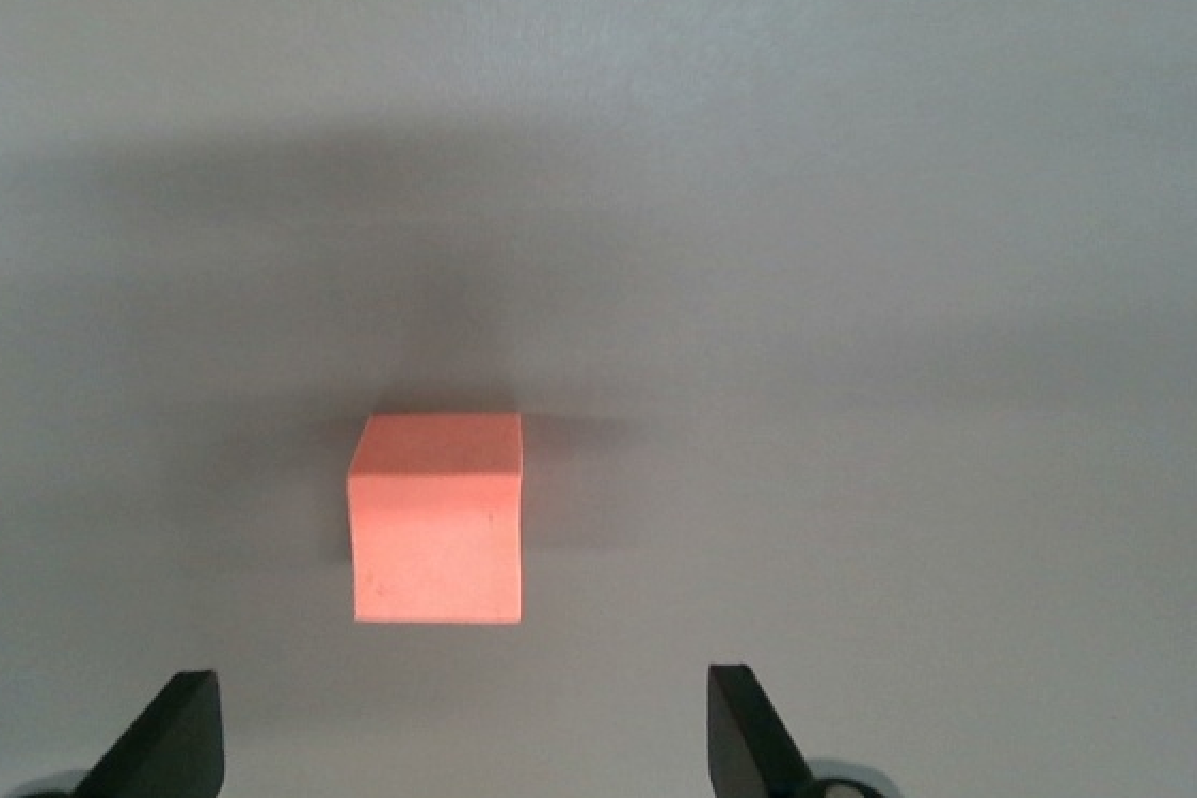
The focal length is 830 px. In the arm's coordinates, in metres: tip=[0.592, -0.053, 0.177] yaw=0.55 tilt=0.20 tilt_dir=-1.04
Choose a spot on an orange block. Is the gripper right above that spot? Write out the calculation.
Orange block: pixel (436, 479)
Going straight down, the gripper lands at: (489, 391)
Gap right in the image ≈ -0.016 m
Gap up in the image ≈ -0.010 m
Image right, in the arm's axes = (cos(yaw), sin(yaw)) = (cos(0.55), sin(0.55)) = (0.853, 0.523)
Image up, in the arm's axes = (-sin(yaw), cos(yaw)) = (-0.523, 0.853)
Move = gap right × image right + gap up × image up = -0.016 × (0.853, 0.523) + (-0.010) × (-0.523, 0.853) = (-0.008, -0.017) m
Goal = tip + move = (0.592, -0.053) + (-0.008, -0.017) = (0.584, -0.070) m
Length of the move = √((-0.008)² + (-0.017)²) = 0.019 m
Lined up (within 0.02 m)? 0.019 < 0.02, so yes
